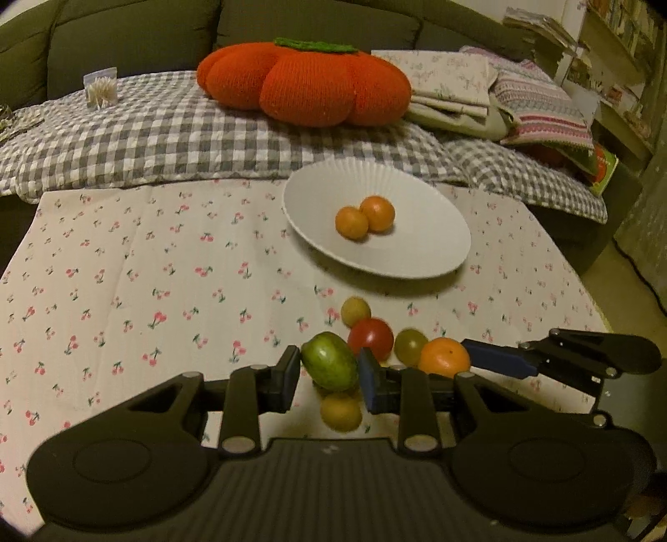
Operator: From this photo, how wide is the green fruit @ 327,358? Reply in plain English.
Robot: A grasp on the green fruit @ 327,358 requires a jaw opening of about 2.5cm.
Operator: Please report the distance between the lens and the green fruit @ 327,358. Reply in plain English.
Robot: In camera coordinates, the green fruit @ 327,358 has a depth of 15.1cm.
